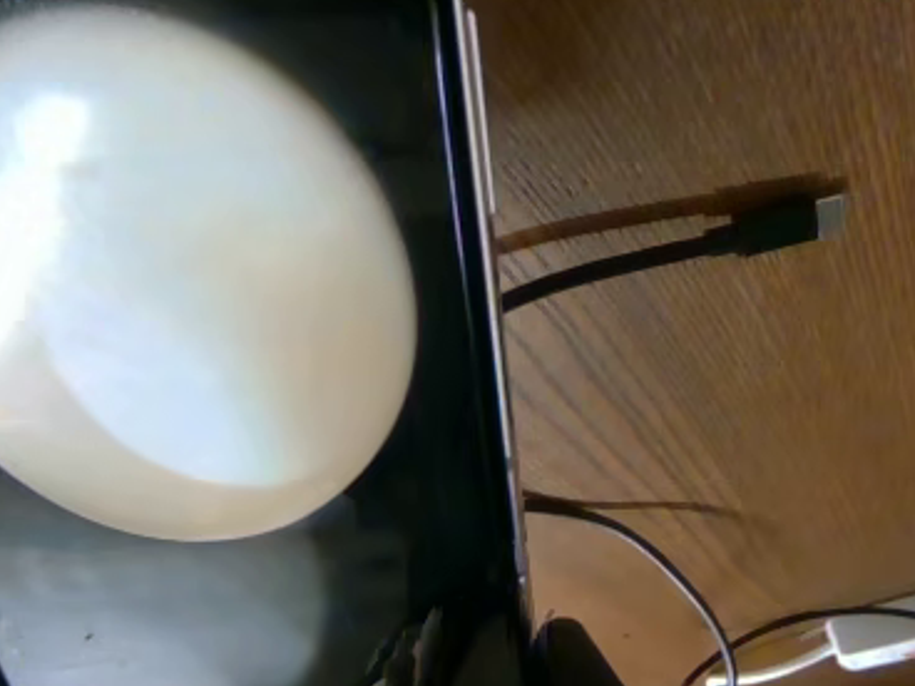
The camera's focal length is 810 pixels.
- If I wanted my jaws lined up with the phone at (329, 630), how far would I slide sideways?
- 2.0 cm left, approximately.
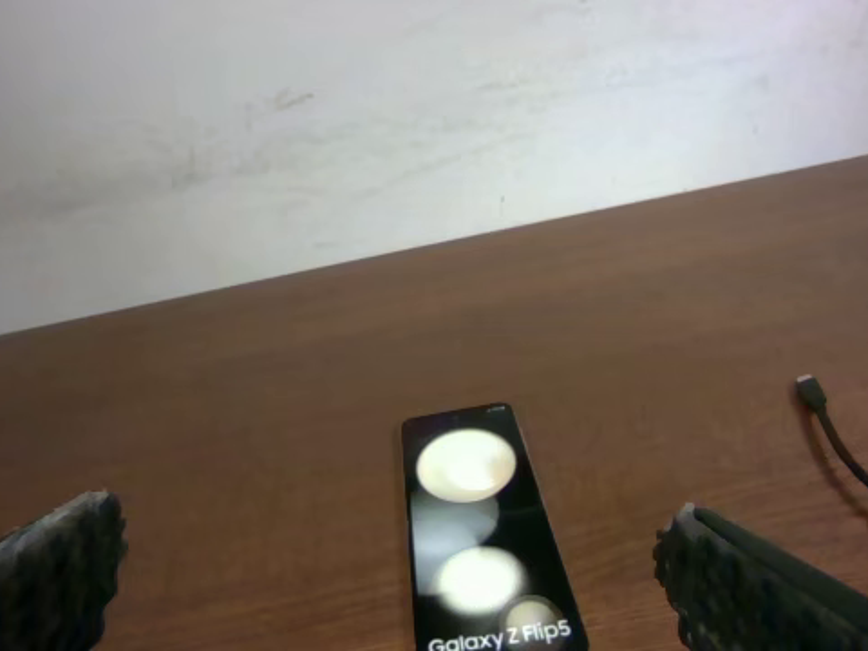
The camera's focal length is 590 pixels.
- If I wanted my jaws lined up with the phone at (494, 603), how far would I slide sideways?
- 4.1 cm right, approximately.
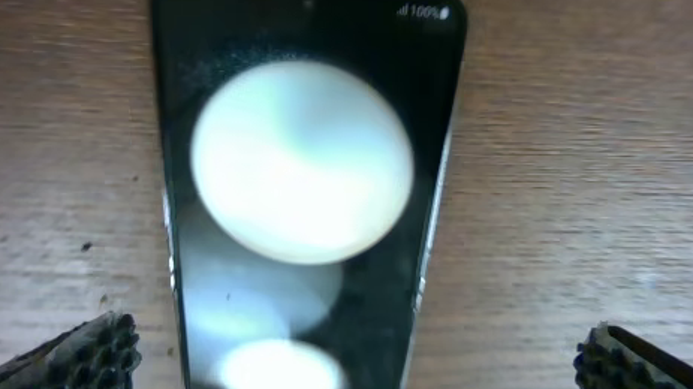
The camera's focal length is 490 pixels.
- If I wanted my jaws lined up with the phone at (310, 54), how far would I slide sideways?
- 1.2 cm left, approximately.
